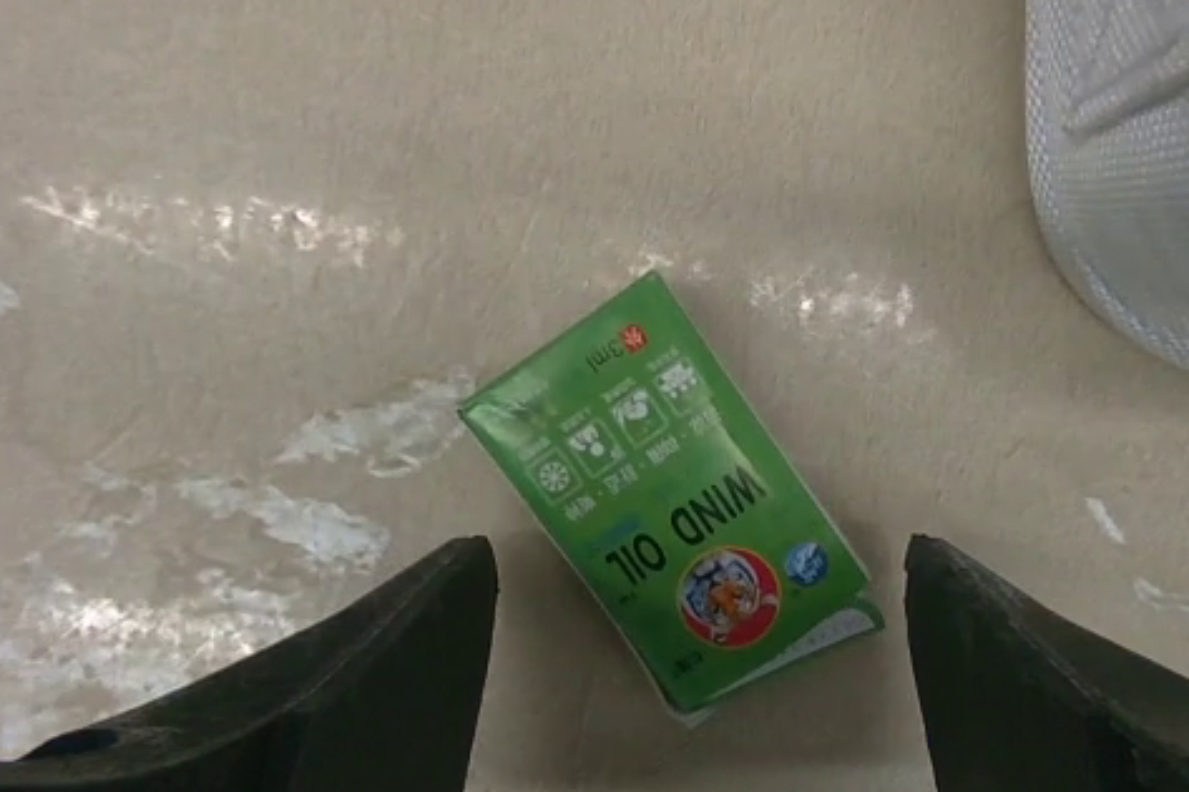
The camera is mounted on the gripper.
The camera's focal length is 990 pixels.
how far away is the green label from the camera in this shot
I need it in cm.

14.2

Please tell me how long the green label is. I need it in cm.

5.8

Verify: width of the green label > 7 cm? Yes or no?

no

